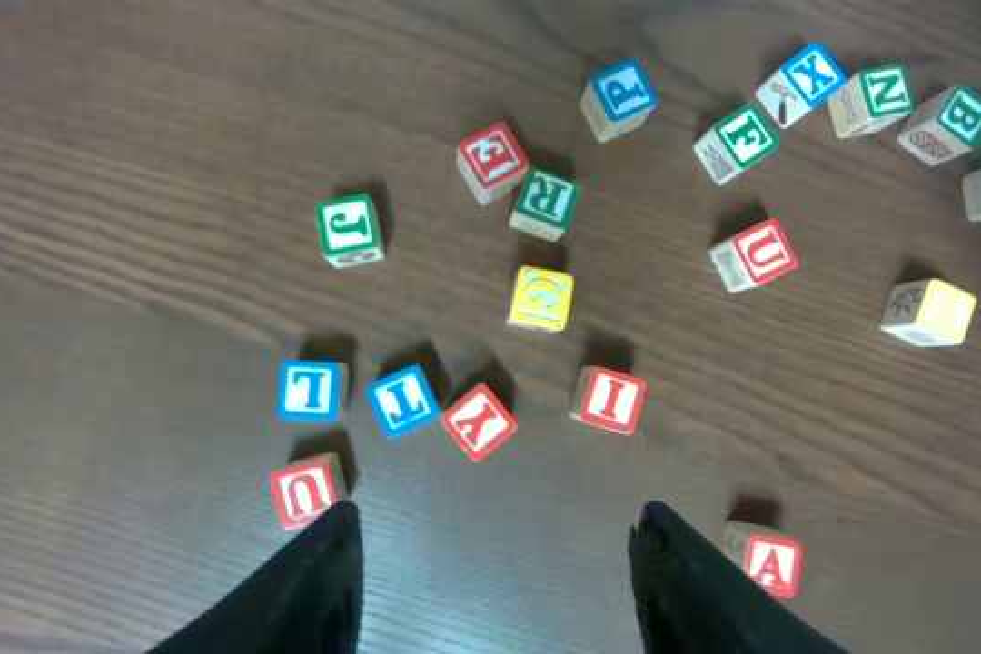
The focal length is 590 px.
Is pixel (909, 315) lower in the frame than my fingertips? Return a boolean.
false
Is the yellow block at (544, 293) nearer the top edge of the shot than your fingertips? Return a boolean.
true
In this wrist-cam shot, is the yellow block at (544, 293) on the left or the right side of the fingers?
right
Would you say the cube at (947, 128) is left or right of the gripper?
right
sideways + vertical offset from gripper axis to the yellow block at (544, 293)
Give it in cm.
right: 2.8cm, then down: 5.1cm
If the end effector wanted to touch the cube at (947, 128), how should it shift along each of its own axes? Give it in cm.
right: 26.8cm, then up: 2.7cm, then forward: 29.1cm
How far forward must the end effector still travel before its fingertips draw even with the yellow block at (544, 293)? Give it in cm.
22.4cm
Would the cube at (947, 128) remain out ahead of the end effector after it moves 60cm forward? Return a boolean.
false
